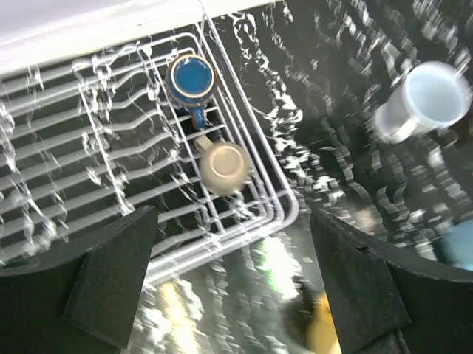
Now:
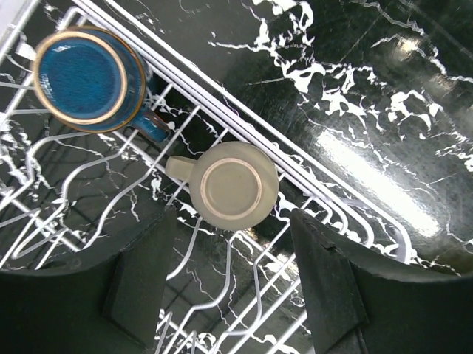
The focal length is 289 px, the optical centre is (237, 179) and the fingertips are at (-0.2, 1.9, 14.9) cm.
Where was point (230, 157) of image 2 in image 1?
[234, 147]
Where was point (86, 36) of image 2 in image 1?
[207, 64]
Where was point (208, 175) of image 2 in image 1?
[219, 149]
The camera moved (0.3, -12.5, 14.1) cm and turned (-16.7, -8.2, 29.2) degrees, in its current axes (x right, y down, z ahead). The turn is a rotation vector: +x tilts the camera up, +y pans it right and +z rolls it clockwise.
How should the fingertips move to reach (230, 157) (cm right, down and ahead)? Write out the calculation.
Same point in image 1: (234, 147)
Lens distortion: small
Without the rotation = (234, 147) rotated by (16.7, 8.2, -29.2) degrees = (236, 55)
Parallax in y = 55 − 157 = -102 px
Pixels from centre = 55 − 179 = -124 px
Depth = (focal length × move down − pixels from centre × move ahead) / parallax = (289 × (-12.5) − (-124) × 14.1) / (-102) = (-3612.5 − (-1748.4)) / (-102) = -1864.1 / (-102) = 18.3 cm
Right of the camera = (x − centre x) × depth / focal length = (230 − 237) × 18.3 / 289 = -0.4 cm
Down from the camera = (y − centre y) × depth / focal length = (157 − 179) × 18.3 / 289 = -1.4 cm
From the fingertips = (right, down, depth) − fingertips = (-0.4, -1.4, 18.3) − (-0.2, 1.9, 14.9) = (-0.2, -3.3, 3.4) cm
Would the fingertips close on that exact spot? no
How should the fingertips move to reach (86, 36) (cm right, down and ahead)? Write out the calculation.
Same point in image 1: (207, 64)
Lens distortion: small
Without the rotation = (207, 64) rotated by (16.7, 8.2, -29.2) degrees = (162, -17)
Parallax in x = 162 − 86 = 76 px
Pixels from centre = 162 − 237 = -75 px
Depth = (focal length × move right − pixels from centre × move ahead) / parallax = (289 × 0.3 − (-75) × 14.1) / 76 = (86.7 − (-1057.5)) / 76 = 1144.2 / 76 = 15.1 cm
Right of the camera ≈ -8.0 cm
Down from the camera ≈ -7.6 cm
From the fingertips = (right, down, depth) − fingertips = (-8.0, -7.6, 15.1) − (-0.2, 1.9, 14.9) = (-7.8, -9.5, 0.2) cm
Would the fingertips close on that exact spot? no
